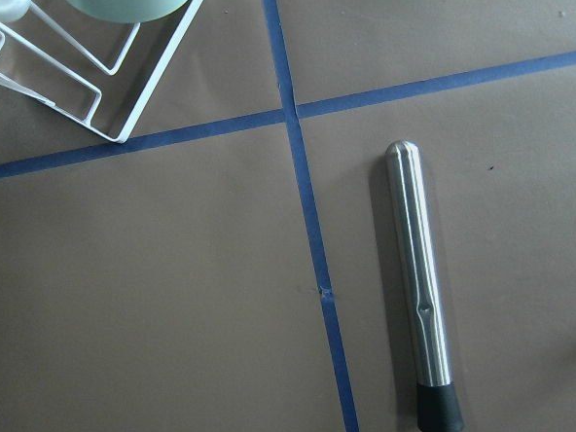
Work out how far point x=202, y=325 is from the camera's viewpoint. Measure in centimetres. About 33.3 cm from the camera.
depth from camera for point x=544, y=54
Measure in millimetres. Estimated at 330 mm.
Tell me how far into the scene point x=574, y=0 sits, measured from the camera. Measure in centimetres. That's 32.9 cm.
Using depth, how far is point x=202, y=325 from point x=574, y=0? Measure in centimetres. Roughly 36.0 cm in a straight line.
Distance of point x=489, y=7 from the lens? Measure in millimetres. Its depth is about 328 mm.
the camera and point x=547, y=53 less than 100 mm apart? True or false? False.
